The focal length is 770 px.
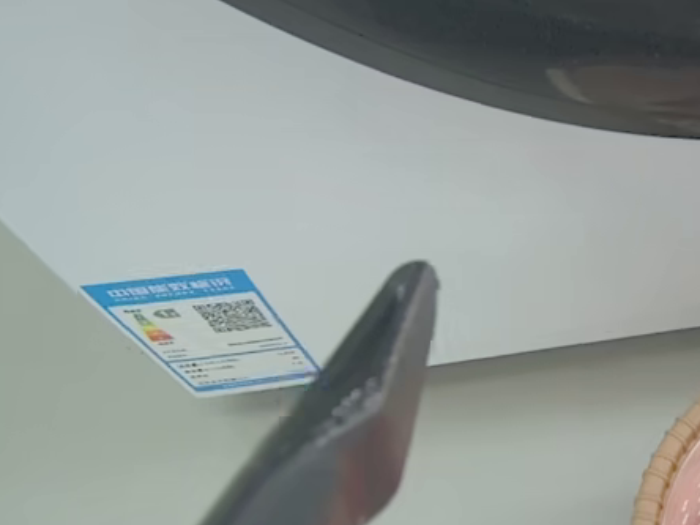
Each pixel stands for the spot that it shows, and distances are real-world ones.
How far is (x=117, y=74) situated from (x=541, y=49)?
0.425ft

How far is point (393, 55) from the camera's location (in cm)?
20.8

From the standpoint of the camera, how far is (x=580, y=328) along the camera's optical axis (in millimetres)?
370

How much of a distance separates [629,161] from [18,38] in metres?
0.193

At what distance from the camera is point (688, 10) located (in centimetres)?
19.4

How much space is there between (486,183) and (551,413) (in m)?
0.240

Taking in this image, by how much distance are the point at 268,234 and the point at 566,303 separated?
0.137 meters

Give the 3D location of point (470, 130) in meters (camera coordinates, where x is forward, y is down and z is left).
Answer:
(0.262, -0.045, -0.040)

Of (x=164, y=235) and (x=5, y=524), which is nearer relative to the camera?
(x=164, y=235)

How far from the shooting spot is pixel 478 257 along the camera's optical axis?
326mm

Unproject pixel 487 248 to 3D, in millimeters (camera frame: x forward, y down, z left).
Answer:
(320, -6, -57)

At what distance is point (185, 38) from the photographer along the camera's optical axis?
0.794ft

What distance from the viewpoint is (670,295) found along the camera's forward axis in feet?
1.112

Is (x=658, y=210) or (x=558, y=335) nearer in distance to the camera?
(x=658, y=210)

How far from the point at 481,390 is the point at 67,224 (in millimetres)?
269

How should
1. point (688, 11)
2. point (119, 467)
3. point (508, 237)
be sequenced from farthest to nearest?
1. point (119, 467)
2. point (508, 237)
3. point (688, 11)

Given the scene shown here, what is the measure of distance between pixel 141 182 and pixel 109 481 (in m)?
0.295

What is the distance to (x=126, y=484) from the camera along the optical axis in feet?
1.740

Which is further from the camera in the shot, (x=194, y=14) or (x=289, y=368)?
(x=289, y=368)

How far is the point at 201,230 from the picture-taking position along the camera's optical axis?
0.325 meters

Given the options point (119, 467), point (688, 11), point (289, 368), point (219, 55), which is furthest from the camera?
point (119, 467)

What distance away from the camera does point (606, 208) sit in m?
0.293

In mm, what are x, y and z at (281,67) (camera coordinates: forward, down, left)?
(247, -59, 19)
